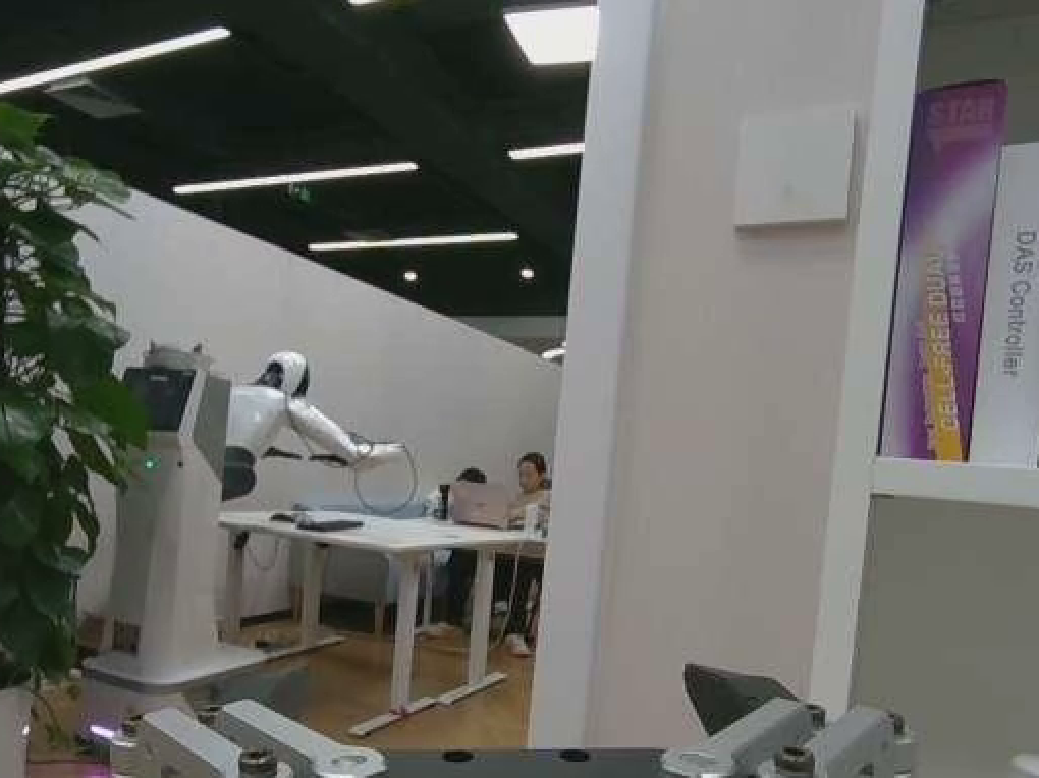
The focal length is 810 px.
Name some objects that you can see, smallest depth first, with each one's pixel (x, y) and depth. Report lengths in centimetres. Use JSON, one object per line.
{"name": "purple box", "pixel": [958, 131], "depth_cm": 42.5}
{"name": "white light switch", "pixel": [793, 168], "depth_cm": 62.8}
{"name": "white table", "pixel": [408, 542], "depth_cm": 313.1}
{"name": "pink laptop", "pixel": [471, 504], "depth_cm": 425.5}

